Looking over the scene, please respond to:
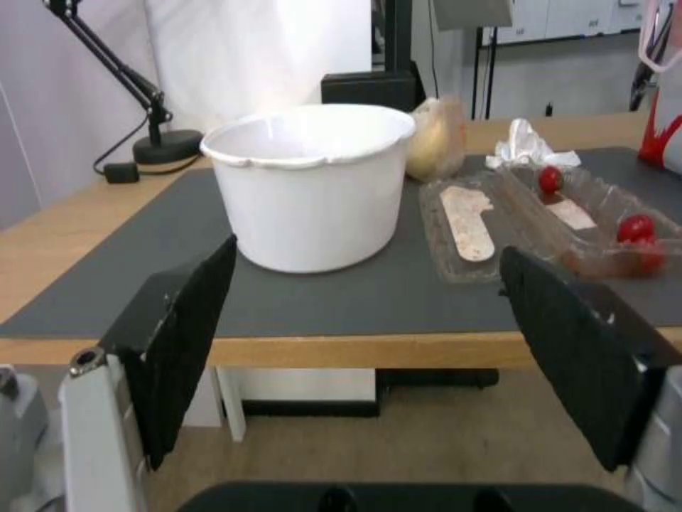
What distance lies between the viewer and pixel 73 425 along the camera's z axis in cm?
6.3

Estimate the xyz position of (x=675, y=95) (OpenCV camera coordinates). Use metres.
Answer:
(0.439, -0.154, 0.445)

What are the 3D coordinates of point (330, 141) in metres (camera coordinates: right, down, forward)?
(-0.012, -0.117, 0.476)

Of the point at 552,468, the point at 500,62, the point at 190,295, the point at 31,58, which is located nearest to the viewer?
the point at 190,295

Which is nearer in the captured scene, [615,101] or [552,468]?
[552,468]

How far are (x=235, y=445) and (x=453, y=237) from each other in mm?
1135

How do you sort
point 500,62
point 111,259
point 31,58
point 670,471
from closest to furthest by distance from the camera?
point 670,471 → point 111,259 → point 31,58 → point 500,62

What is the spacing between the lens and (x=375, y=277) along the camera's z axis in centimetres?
33.4

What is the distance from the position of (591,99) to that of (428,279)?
147.72 inches

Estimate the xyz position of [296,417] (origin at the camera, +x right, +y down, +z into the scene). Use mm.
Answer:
(-162, 467, 1309)

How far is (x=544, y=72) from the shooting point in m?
3.07

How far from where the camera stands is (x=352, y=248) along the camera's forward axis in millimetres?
330

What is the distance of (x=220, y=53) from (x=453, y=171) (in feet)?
2.13

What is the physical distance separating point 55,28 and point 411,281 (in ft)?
3.35

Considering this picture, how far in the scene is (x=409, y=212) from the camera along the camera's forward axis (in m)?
0.45

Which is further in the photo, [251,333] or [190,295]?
[251,333]

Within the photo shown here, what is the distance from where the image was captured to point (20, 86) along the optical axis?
89.5 centimetres

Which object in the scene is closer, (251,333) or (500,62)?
(251,333)

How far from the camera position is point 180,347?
3.47 inches

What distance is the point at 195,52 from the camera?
867 mm

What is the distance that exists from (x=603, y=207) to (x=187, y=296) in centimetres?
44.0

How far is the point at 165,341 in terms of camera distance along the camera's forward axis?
8.2cm

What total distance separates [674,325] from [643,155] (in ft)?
1.20
